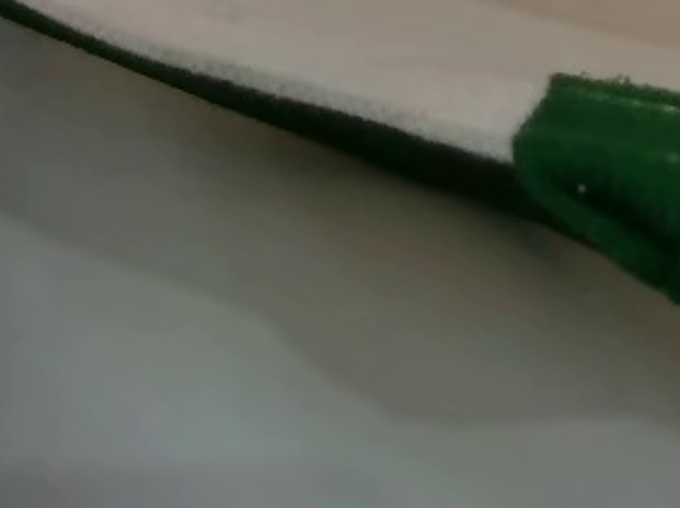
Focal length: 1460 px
From this vantage point, how far off is the point at (654, 146)? (Unit: meters)
Approximately 0.161 meters.
How far does the point at (32, 356) lie from the point of view of this shot? (Unit: meters)
Approximately 0.271 meters.
Report the depth value at the point at (64, 264). (Unit: meters)
Approximately 0.288 meters.
What's the range from the camera to the point at (475, 385)? (Unit: meters)
Approximately 0.279 meters.
Q: distance between the point at (475, 385) and the point at (59, 73)? (Unit: meters)
Approximately 0.120 meters.
